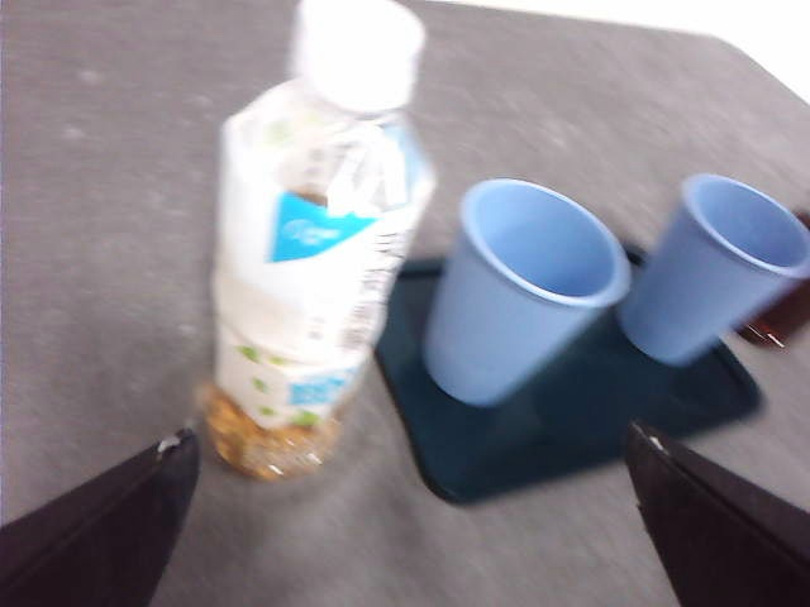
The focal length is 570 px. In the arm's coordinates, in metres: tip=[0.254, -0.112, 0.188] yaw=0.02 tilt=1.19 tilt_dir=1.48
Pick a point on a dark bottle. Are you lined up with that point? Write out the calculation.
Dark bottle: at (786, 316)
Where the gripper would land if lowered vertically: below the picture
Gap right in the picture ≈ 0.319 m
Gap up in the picture ≈ 0.239 m
Picture right, in the arm's axes = (cos(yaw), sin(yaw)) = (cos(0.02), sin(0.02)) = (1.000, 0.020)
Picture up, in the arm's axes = (-sin(yaw), cos(yaw)) = (-0.020, 1.000)
Move = gap right × picture right + gap up × picture up = 0.319 × (1.000, 0.020) + 0.239 × (-0.020, 1.000) = (0.314, 0.245) m
Target = tip + move = (0.254, -0.112) + (0.314, 0.245) = (0.568, 0.133) m
Length of the move = √(0.314² + 0.245²) = 0.398 m
Lined up (within 0.02 m)? 0.398 ≥ 0.02, so no
